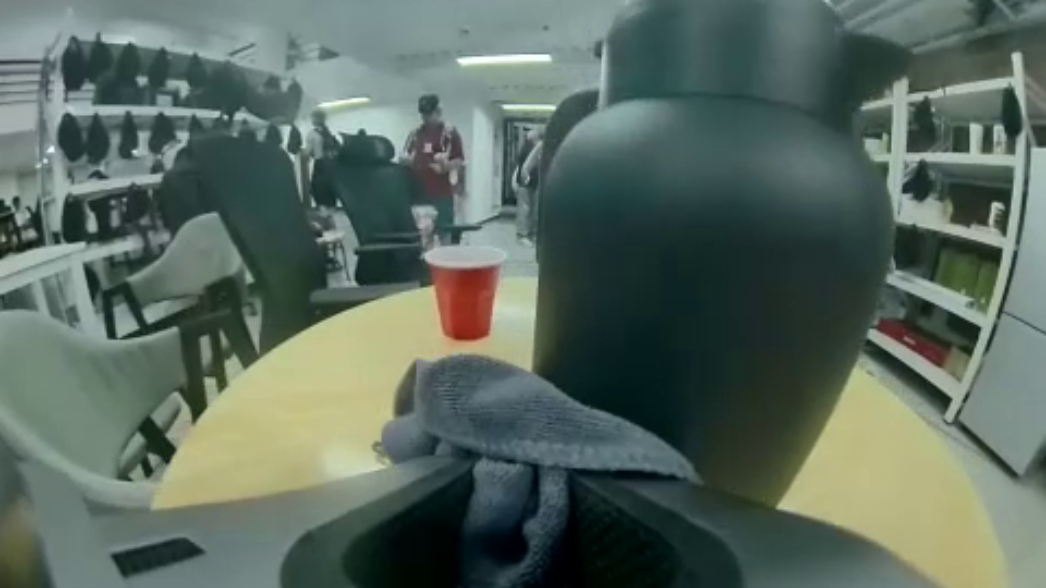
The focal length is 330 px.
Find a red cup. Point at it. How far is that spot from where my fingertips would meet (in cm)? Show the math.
Where the fingertips would meet: pixel (502, 447), depth ≈ 10.7 cm
Red cup: pixel (467, 292), depth ≈ 28.9 cm
Ahead = object depth - fingertip depth = 28.9 - 10.7 = 18.2 cm
Right of the fingertips ≈ -4.2 cm
Down from the fingertips ≈ -5.2 cm
Straight-line distance = √(ahead² + right² + down²) = √(18.2² + (-4.2)² + (-5.2)²) = 19.4 cm
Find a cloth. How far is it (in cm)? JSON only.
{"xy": [524, 456], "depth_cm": 8.4}
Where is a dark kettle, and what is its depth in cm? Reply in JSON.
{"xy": [718, 268], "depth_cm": 7.4}
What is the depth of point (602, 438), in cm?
8.5
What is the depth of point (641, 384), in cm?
9.1
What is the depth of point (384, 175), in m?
1.677
